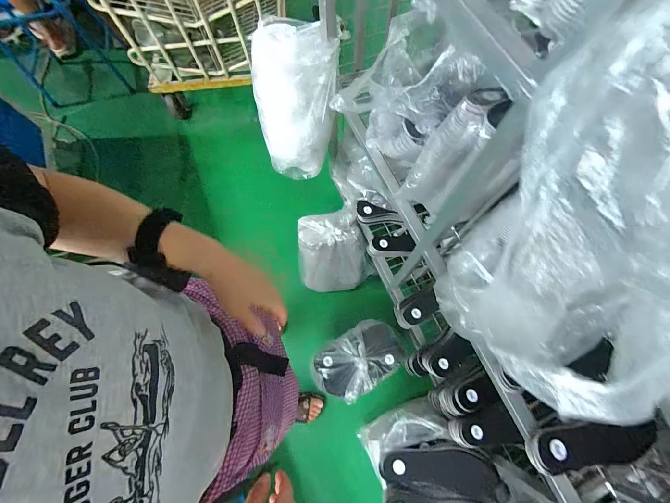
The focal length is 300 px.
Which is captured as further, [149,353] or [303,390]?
[303,390]

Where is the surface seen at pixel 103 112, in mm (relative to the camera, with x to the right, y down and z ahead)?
(-1094, -658, 1413)

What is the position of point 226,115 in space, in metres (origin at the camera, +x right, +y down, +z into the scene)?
(-0.505, -0.634, 1.392)

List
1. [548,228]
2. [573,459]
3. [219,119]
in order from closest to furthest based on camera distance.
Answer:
[548,228], [573,459], [219,119]

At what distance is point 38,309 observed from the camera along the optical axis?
155mm

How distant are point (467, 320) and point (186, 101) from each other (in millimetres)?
1466

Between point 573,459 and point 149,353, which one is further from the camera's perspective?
point 573,459

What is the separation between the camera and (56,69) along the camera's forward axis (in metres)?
1.514

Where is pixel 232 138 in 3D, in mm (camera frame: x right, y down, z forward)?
(-503, -557, 1472)

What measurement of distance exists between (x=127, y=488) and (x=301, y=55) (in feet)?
2.543

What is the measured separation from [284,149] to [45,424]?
0.754 metres

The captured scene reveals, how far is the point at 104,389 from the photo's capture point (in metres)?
0.171

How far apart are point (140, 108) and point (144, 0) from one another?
53.7 cm

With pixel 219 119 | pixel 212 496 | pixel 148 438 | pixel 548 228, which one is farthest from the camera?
pixel 219 119

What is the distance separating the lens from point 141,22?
1041 millimetres

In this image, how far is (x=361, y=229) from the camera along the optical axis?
1059 millimetres

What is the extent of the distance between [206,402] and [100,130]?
169.5 centimetres

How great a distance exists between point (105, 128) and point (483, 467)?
1964mm

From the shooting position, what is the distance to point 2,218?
172 millimetres

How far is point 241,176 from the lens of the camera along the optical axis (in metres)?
1.607

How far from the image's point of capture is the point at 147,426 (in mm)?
189

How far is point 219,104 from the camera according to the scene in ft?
4.437

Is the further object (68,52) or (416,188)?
(68,52)
